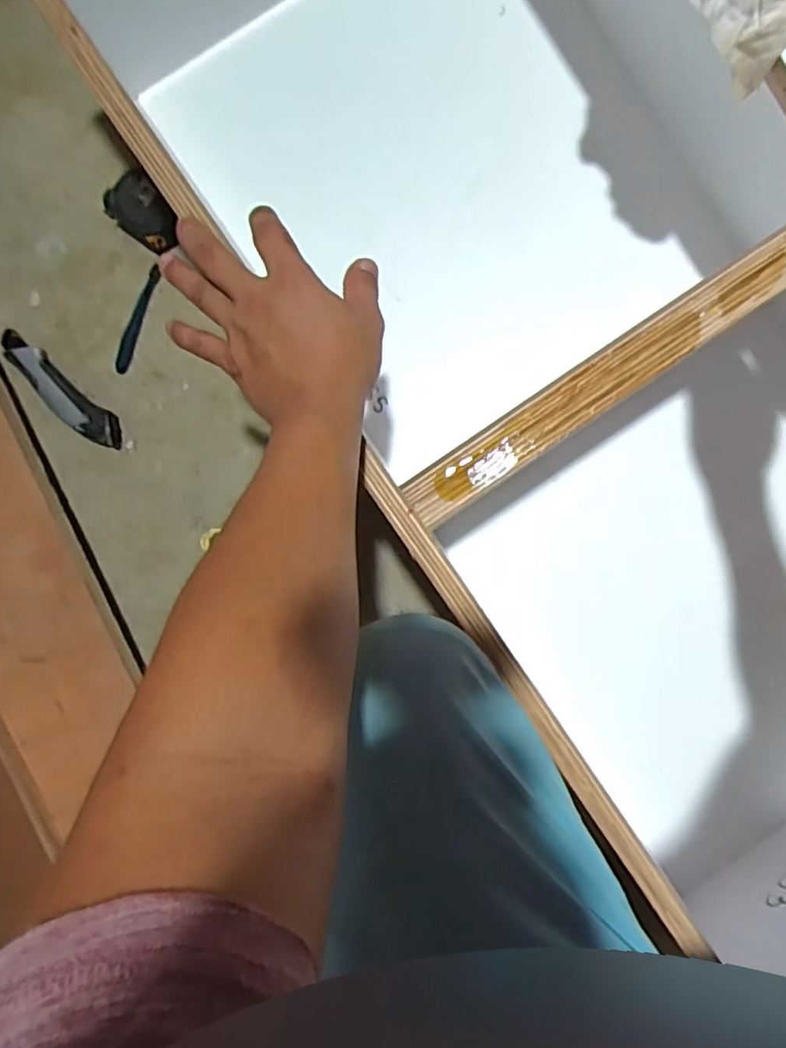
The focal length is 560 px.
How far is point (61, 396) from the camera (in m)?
0.580
